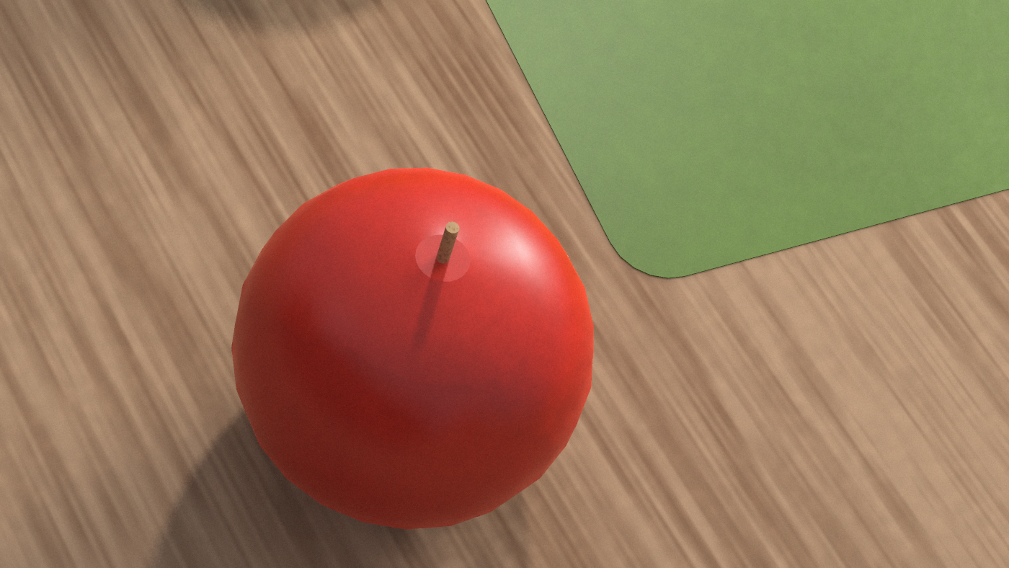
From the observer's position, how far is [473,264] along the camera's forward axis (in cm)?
33.7

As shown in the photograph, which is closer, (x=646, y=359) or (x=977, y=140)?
(x=646, y=359)

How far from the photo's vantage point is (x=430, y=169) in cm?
36.0

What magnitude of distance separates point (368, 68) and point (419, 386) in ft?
0.44

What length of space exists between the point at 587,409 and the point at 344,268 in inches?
3.49

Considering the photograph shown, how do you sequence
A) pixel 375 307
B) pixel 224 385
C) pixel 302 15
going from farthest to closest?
pixel 302 15
pixel 224 385
pixel 375 307

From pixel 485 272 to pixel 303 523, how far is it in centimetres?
7.4

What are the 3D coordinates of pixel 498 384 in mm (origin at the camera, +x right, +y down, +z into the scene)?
(-1, 18, 333)

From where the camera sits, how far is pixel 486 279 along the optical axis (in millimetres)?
337

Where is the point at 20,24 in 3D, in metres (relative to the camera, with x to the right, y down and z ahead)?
(-0.114, -0.061, 0.428)

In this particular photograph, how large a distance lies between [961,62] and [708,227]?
97mm

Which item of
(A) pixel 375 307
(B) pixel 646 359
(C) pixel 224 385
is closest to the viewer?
(A) pixel 375 307

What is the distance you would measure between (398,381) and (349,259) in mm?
25

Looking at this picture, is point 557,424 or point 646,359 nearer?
point 557,424

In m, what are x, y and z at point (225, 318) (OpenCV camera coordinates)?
(-0.061, 0.008, 0.397)

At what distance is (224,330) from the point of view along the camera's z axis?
1.296 feet

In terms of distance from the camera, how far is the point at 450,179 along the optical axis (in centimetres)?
35.4

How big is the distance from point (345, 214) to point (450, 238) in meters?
0.03

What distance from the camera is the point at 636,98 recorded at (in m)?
0.45

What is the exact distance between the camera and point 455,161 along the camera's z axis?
1.418 ft

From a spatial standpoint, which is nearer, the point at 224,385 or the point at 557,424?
the point at 557,424

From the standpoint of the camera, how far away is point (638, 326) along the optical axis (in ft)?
1.37

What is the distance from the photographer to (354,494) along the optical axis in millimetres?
342
